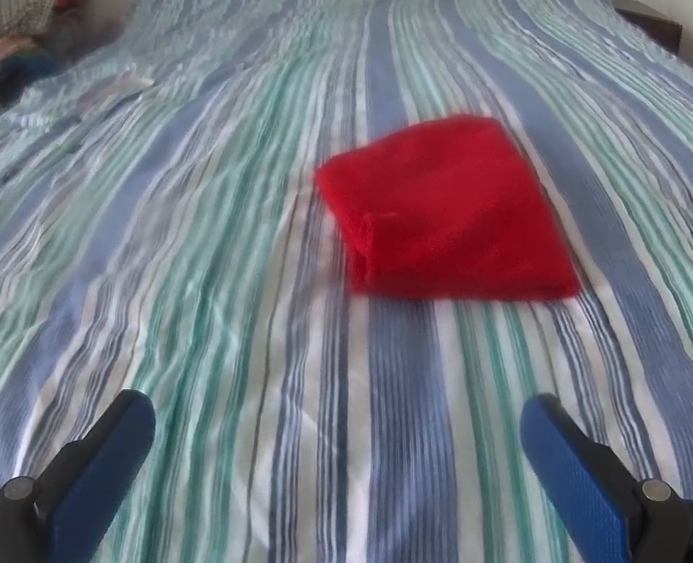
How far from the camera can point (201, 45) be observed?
0.924 m

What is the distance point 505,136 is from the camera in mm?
431

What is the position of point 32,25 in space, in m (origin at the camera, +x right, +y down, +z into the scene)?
(-1.340, -1.097, 1.266)

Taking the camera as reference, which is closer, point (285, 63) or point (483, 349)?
point (483, 349)

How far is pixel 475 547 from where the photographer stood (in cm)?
19.8

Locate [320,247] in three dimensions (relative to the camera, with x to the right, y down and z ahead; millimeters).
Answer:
(-22, -29, 373)

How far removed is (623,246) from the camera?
13.30 inches

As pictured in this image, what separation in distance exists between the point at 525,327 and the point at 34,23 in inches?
82.32

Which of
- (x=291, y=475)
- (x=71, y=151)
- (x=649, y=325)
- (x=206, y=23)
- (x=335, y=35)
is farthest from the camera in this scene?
(x=206, y=23)

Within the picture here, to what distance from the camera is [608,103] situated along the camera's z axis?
1.697ft

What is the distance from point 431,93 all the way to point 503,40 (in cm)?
38.6

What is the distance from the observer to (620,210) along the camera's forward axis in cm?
37.0

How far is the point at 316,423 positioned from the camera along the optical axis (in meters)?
0.259

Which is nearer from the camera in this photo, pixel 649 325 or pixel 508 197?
pixel 649 325

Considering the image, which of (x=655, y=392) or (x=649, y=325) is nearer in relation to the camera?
(x=655, y=392)

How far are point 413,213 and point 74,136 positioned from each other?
2.076 ft

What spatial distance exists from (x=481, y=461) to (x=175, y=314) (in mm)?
248

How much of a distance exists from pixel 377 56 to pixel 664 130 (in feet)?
1.691

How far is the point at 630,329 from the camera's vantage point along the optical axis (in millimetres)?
279

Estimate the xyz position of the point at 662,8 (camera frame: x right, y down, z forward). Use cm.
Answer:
(143.9, -121.3, 128.3)

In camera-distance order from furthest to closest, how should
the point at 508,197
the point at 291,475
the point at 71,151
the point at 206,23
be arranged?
the point at 206,23 > the point at 71,151 > the point at 508,197 > the point at 291,475

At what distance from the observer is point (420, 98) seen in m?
0.558

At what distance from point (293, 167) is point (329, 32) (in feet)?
2.004
